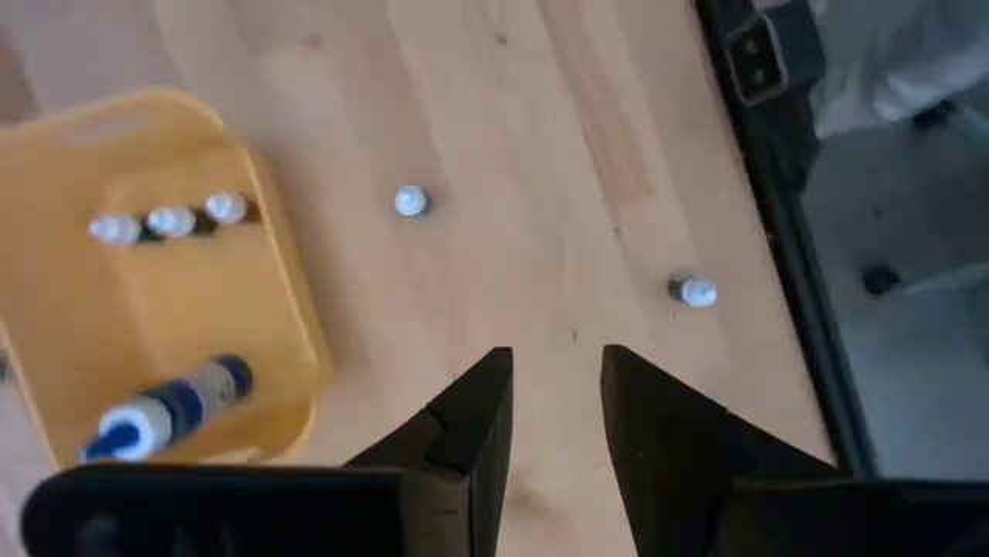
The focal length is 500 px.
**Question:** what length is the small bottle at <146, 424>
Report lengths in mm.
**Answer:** 104 millimetres

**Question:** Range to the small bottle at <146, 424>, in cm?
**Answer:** 24.6 centimetres

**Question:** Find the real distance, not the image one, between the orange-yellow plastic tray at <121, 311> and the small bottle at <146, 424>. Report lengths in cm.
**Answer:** 11.9 centimetres

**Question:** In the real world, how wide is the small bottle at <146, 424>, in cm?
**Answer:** 3.1 centimetres

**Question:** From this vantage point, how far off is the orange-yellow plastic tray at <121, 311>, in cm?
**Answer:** 32.5 centimetres

